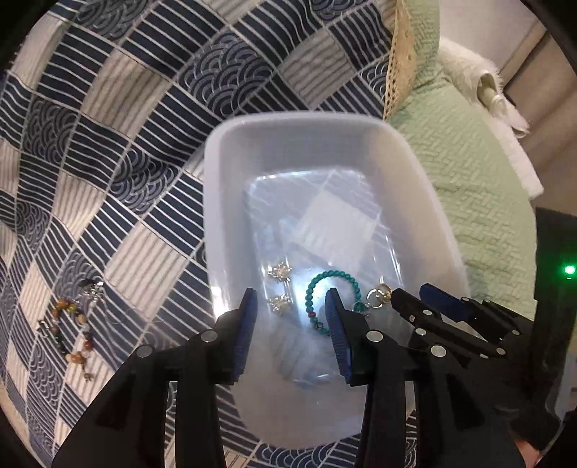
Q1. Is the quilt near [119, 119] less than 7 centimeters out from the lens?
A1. no

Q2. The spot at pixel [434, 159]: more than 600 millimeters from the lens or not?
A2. no

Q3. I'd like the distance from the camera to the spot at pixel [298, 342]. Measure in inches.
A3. 7.6 inches from the camera.

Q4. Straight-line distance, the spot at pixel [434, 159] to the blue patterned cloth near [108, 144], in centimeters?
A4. About 38.8 centimeters apart.

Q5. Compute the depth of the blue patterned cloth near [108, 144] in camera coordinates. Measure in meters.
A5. Looks like 0.164 meters.

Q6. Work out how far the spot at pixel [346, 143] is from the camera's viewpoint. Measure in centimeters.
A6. Roughly 24.0 centimeters from the viewpoint.

